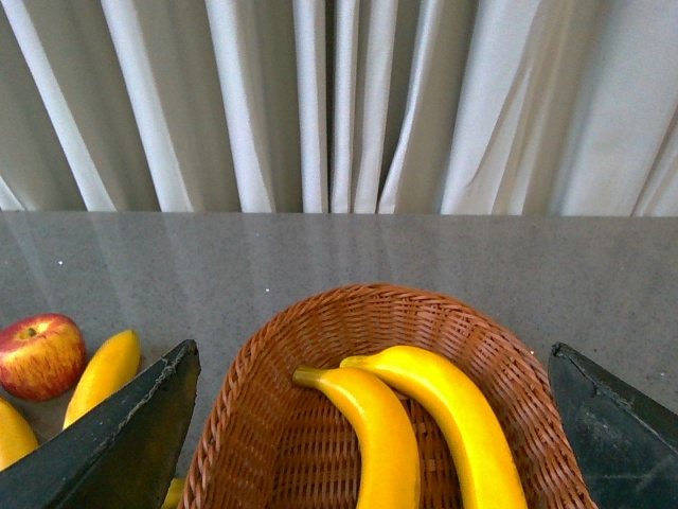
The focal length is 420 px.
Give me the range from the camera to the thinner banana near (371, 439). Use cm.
Around 28.1 cm.
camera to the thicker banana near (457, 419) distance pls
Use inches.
I'd say 11.6 in.
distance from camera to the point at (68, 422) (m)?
0.315 m from the camera.
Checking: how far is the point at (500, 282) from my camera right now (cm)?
Approximately 51.6 cm.
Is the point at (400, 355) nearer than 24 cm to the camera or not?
no
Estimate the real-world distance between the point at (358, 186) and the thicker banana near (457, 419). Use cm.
41.2 cm or so.
